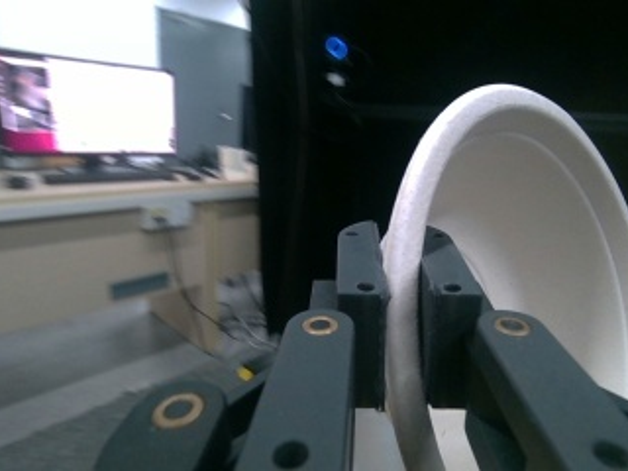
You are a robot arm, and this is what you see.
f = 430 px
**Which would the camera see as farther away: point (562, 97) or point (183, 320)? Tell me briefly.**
Point (183, 320), I'd say.

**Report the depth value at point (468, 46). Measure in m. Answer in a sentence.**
I'd estimate 1.15m.

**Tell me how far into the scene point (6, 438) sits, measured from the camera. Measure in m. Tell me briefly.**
Around 1.36m.

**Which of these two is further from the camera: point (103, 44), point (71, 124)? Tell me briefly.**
point (103, 44)

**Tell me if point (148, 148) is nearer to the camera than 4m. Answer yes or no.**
yes

